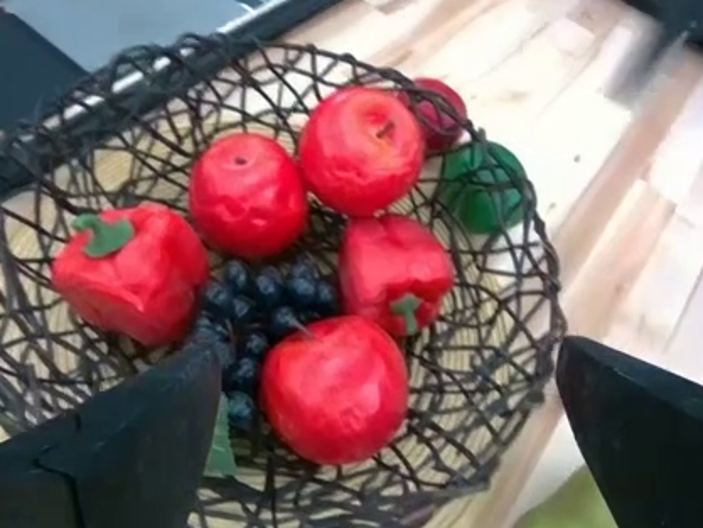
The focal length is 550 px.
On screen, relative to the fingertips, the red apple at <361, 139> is higher.
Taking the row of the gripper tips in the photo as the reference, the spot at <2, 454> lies below it.
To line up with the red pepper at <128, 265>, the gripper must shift left.
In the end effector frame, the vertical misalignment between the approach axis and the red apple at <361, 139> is 0.016 metres up.
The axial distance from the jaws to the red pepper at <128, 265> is 0.170 metres.
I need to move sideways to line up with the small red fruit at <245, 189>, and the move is 0.069 metres left.
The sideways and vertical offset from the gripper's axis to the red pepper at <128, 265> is 0.120 metres left and 0.040 metres down.
